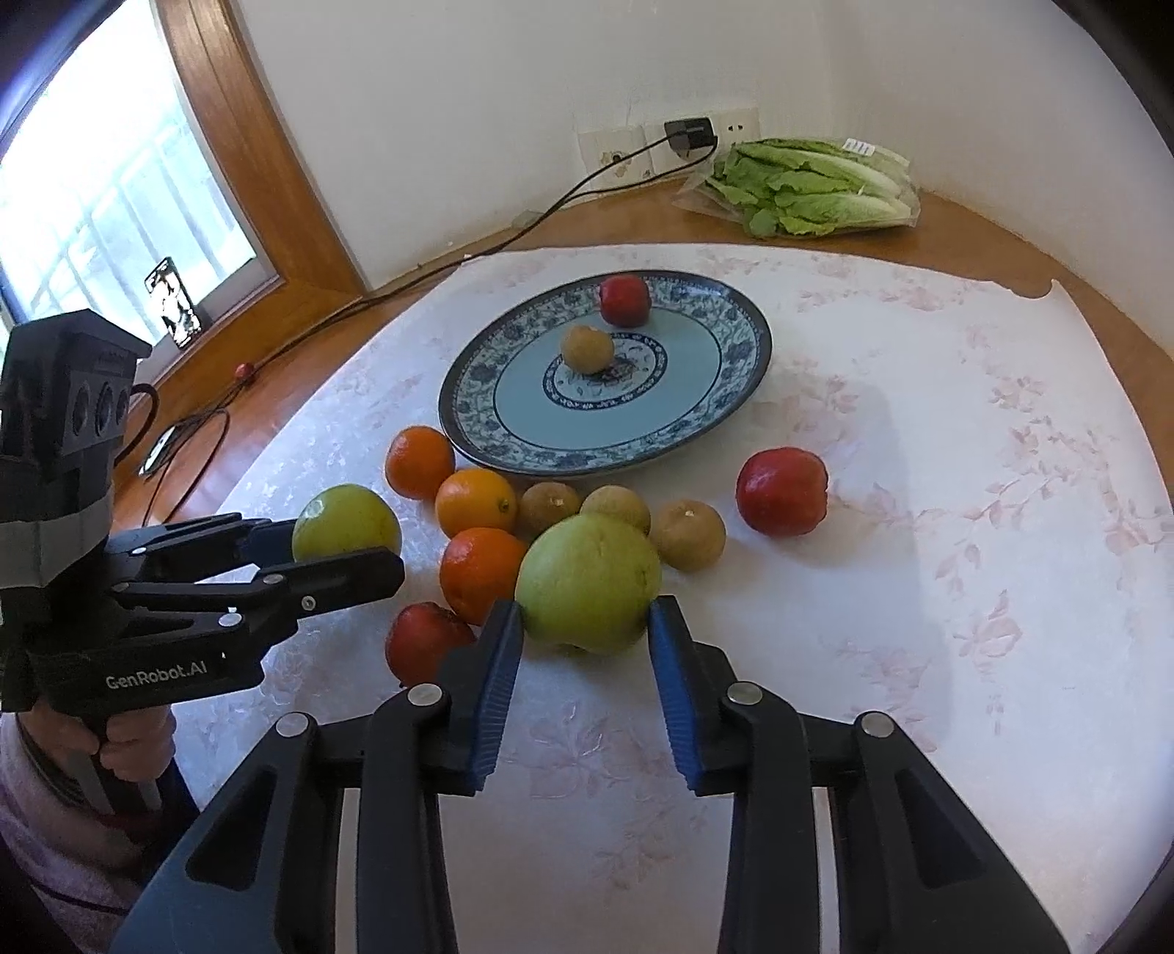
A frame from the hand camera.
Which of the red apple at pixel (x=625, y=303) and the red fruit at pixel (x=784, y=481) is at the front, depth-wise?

the red fruit

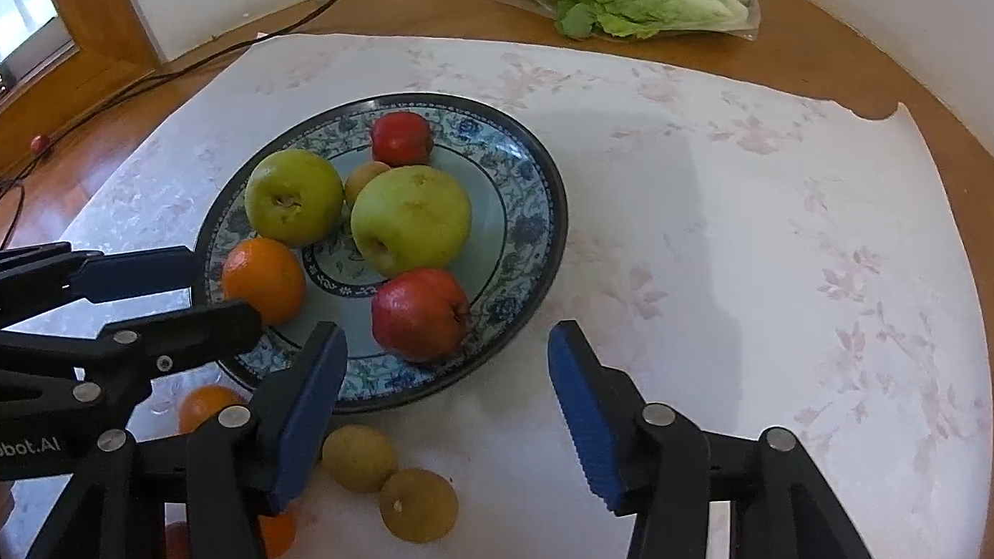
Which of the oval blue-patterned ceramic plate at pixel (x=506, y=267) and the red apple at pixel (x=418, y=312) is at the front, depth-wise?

the red apple

